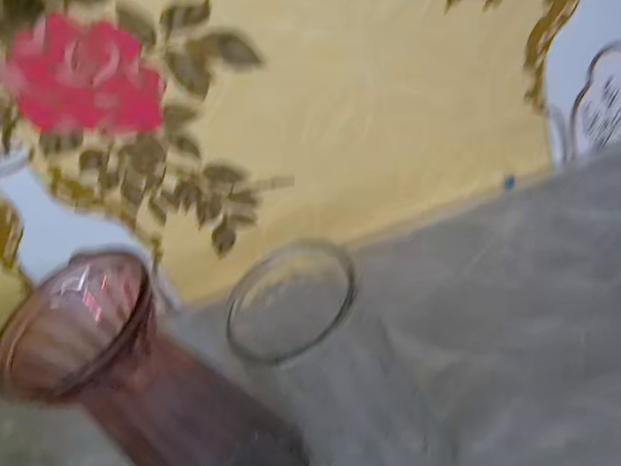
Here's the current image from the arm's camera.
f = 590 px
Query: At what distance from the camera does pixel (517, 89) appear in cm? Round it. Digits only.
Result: 57
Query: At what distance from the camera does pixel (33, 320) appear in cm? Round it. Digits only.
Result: 36
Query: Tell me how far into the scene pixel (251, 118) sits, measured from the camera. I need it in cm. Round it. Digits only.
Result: 58
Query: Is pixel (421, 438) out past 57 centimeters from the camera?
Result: no
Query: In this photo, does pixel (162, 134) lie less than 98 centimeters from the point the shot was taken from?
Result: yes
